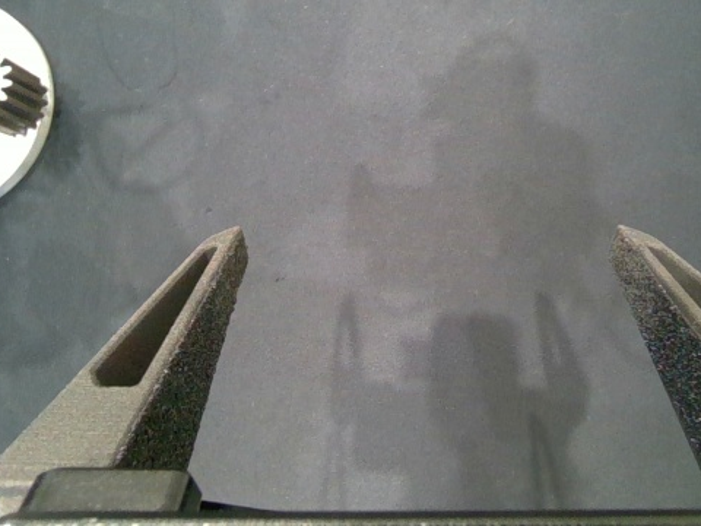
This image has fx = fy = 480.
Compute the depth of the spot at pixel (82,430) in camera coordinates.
It's roughly 7.2 centimetres from the lens.
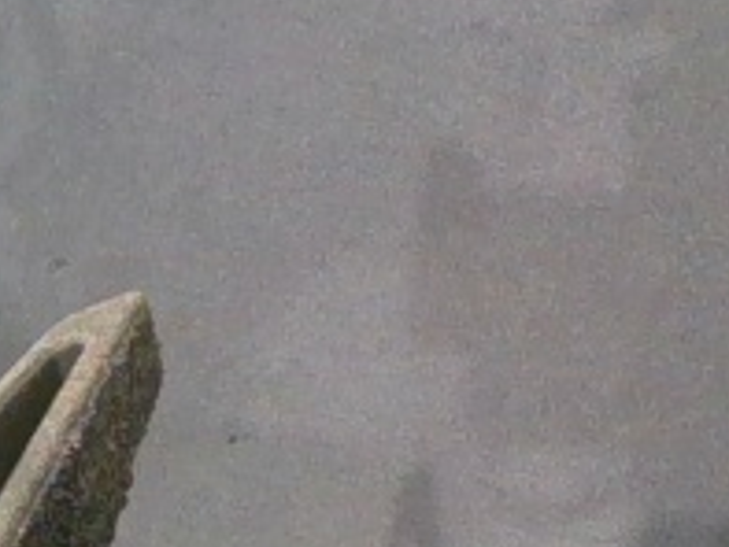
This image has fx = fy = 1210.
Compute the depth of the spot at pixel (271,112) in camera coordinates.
It's roughly 28.1 centimetres from the lens.
